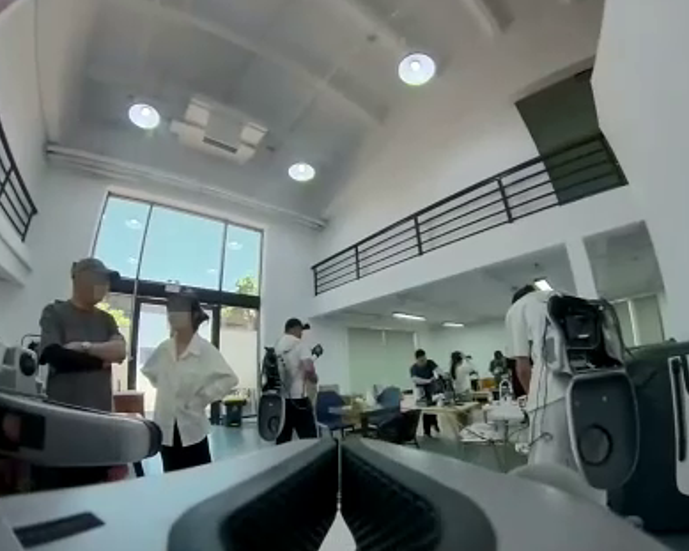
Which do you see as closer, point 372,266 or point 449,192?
point 449,192

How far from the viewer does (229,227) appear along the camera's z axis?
5433 millimetres

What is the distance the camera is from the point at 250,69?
11.866 feet

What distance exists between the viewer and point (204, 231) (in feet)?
16.816

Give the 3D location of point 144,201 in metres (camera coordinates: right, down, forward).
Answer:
(-3.855, -1.538, 4.451)

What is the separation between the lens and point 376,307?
5.039 meters

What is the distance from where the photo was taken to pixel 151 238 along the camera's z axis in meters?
4.478

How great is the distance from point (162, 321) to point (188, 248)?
58.94 inches

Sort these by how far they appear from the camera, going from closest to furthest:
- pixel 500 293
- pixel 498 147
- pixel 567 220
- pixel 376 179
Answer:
pixel 567 220 → pixel 498 147 → pixel 500 293 → pixel 376 179

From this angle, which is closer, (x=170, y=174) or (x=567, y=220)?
(x=567, y=220)

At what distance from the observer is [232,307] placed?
503.9 cm

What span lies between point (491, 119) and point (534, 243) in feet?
6.893

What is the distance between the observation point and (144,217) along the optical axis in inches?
174.88

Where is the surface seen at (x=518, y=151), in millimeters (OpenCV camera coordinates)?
(2369, -1768, 3195)

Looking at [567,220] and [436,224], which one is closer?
[567,220]

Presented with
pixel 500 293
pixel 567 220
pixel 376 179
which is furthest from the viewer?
pixel 376 179

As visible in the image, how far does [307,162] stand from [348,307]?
127.08 inches

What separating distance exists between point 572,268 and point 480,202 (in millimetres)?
1527

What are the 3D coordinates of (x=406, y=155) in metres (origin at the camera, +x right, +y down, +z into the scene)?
(1.098, -2.174, 4.589)

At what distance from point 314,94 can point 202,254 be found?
3596 millimetres

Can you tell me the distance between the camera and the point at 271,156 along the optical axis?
5343mm

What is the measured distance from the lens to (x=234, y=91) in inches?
153.42

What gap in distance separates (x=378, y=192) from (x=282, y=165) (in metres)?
2.203
